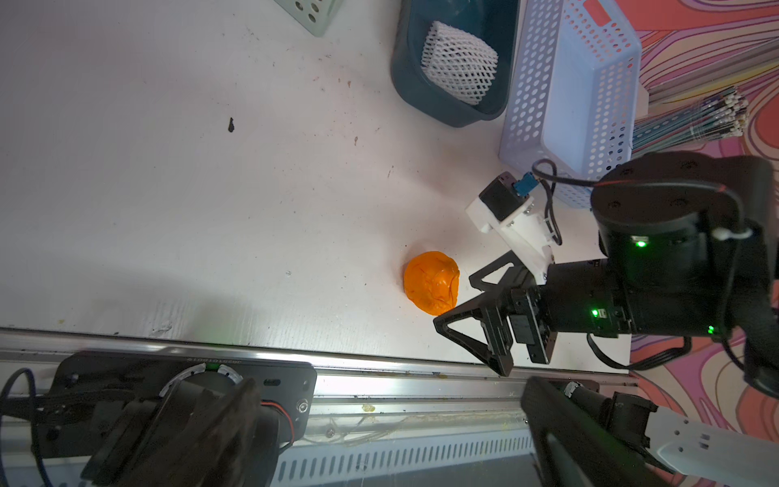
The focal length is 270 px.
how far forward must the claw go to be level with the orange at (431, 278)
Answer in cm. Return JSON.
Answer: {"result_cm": 20.6}
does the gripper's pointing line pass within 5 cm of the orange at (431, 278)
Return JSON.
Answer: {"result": false}
